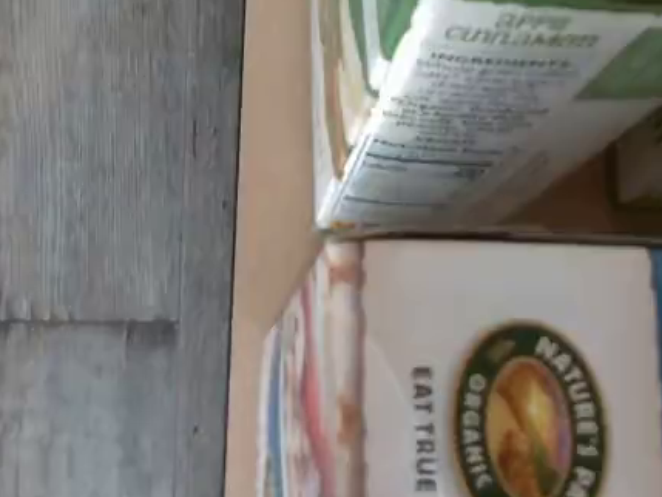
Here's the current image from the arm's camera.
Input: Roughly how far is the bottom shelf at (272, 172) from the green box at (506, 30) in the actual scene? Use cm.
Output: 20
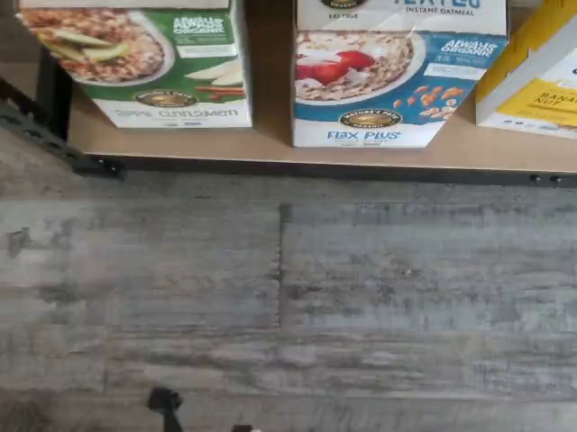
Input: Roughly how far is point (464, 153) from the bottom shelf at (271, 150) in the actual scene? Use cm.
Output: 18
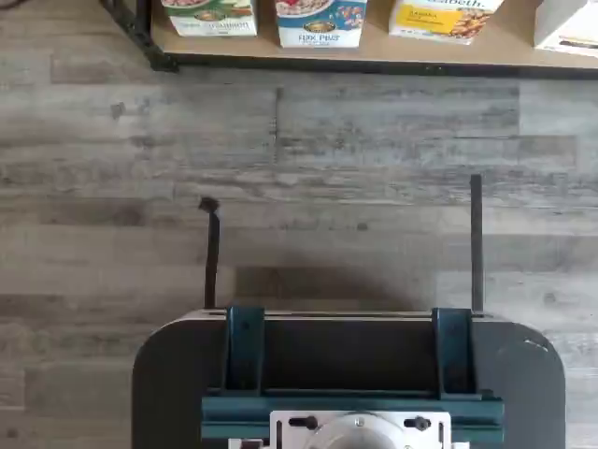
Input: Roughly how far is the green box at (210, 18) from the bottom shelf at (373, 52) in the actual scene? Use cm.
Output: 26
